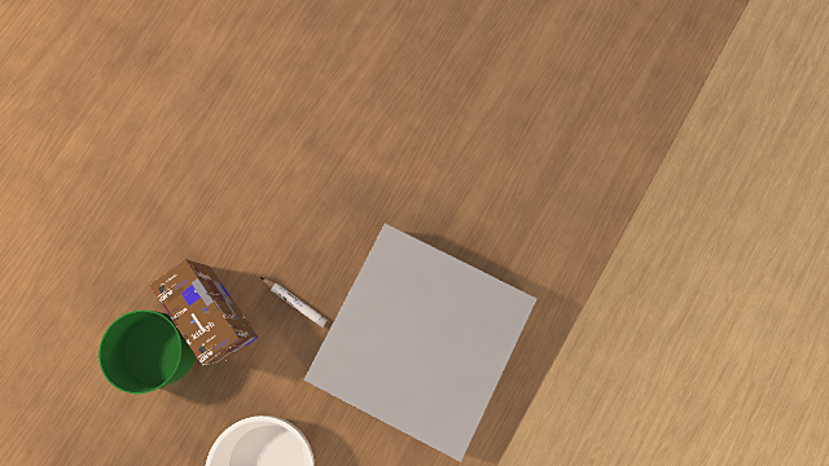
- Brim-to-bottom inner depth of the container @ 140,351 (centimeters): 4
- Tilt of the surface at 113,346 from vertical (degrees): 4
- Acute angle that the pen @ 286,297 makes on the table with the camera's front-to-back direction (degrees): 56
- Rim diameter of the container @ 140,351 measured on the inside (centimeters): 8
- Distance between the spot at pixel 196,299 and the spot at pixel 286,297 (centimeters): 10
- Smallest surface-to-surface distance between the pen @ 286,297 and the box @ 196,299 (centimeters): 4
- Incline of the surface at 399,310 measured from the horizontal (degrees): 0
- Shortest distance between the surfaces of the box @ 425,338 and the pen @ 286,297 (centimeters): 1
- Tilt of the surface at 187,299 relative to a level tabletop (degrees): 0
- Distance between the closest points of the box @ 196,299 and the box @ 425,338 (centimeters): 7
